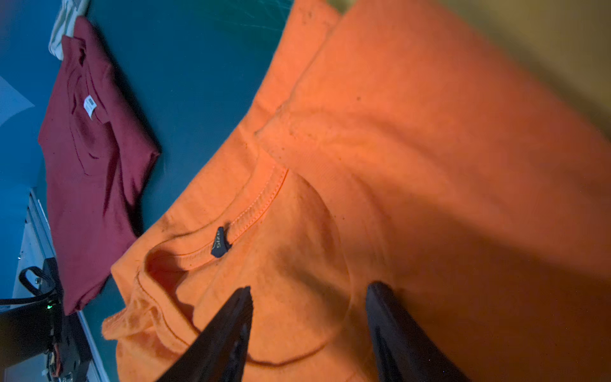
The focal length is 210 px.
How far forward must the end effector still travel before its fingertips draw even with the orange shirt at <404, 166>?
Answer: 0.7 in
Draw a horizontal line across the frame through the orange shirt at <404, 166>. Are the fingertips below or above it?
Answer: Below
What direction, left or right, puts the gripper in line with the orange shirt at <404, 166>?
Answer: Right
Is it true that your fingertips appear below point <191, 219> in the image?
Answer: Yes
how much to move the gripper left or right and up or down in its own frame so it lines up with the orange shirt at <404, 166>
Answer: Right 1.5 in, up 2.2 in
